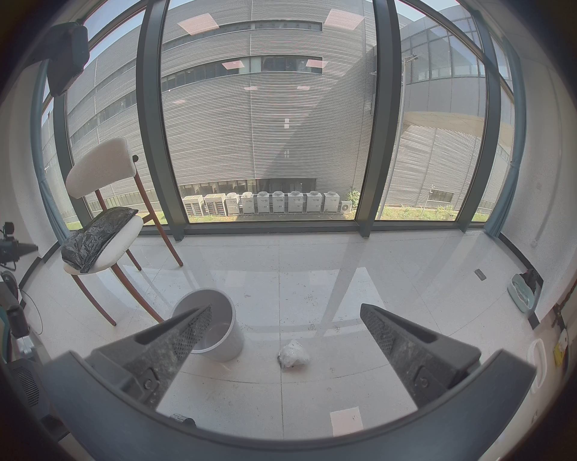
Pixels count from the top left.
The distance from the camera to the spot at pixel x=398, y=307 is 0.653 meters.
Looking through the camera, the spot at pixel x=238, y=132 is about 0.861 meters away.
The photo places the spot at pixel x=236, y=263 at a depth of 0.926 meters.
Measured from the camera, the spot at pixel x=237, y=134 is 0.871 meters away.
The spot at pixel x=169, y=200 lies at roughly 0.965 meters from the camera.
The range from the camera to the spot at pixel x=320, y=139 is 0.910 meters.
